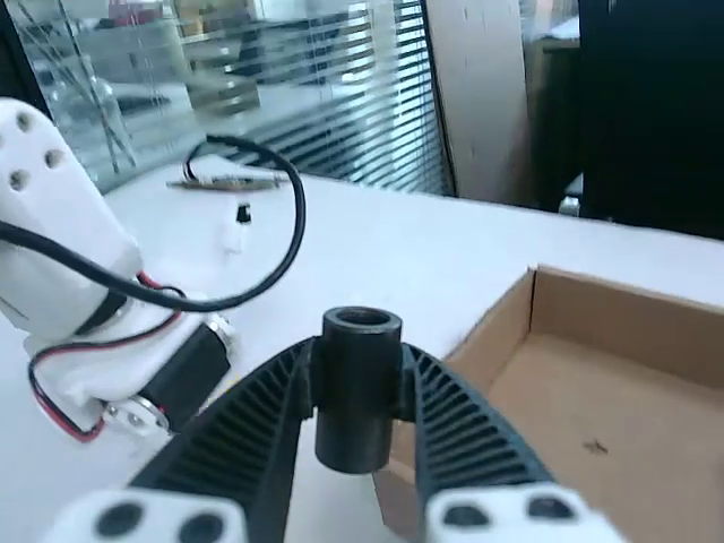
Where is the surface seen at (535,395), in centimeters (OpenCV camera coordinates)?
(7.9, 6.0, 24.9)

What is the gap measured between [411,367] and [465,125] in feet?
3.241

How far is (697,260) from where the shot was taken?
33.7 centimetres

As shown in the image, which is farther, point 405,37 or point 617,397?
point 405,37

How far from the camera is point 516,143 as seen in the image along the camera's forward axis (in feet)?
4.092

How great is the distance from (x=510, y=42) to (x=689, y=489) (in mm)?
1113

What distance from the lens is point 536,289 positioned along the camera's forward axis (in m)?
0.275

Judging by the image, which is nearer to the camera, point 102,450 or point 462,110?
point 102,450

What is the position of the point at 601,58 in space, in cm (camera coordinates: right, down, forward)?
(23.2, -21.8, 52.3)

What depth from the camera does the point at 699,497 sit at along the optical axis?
196 mm

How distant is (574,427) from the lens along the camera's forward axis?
23.1 centimetres

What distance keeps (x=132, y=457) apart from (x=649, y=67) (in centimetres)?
54.0

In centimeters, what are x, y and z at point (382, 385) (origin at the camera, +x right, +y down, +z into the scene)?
(0.2, 2.5, 11.3)

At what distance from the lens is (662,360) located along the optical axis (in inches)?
9.96

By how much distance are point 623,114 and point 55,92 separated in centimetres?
61.3

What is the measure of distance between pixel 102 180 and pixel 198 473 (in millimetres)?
627

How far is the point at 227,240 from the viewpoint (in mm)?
451

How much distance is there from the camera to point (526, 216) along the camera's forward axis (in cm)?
41.9

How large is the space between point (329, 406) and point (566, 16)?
147.7 cm

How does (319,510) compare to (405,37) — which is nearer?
(319,510)

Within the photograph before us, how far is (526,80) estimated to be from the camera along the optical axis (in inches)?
48.24

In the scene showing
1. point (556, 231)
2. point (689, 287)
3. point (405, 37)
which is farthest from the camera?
point (405, 37)

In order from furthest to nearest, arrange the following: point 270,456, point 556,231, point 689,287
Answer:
point 556,231 > point 689,287 > point 270,456
